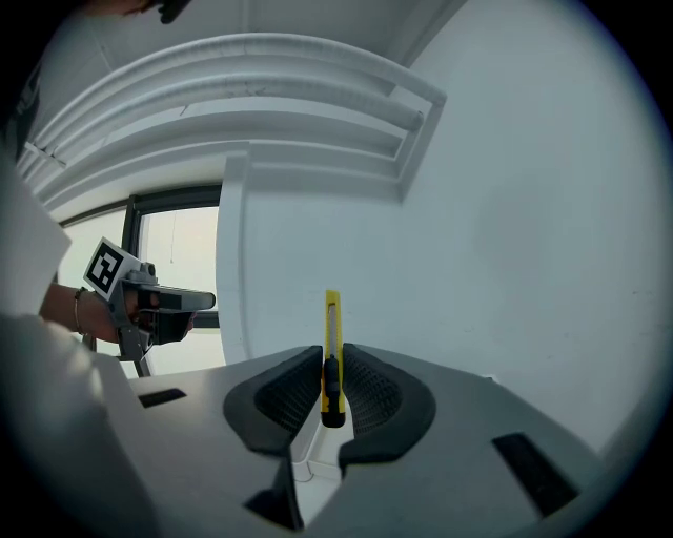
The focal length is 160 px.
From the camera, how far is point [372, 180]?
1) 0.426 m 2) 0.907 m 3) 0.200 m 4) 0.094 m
2) 0.907 m
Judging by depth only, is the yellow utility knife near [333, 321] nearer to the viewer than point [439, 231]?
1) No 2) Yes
2) Yes
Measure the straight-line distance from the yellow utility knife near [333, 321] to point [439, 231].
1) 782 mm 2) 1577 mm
1) 782 mm
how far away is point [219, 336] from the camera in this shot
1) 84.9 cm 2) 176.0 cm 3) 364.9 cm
1) 84.9 cm
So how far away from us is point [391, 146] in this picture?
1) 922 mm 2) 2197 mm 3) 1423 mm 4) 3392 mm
1) 922 mm
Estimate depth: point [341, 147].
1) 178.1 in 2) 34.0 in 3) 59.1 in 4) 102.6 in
2) 34.0 in
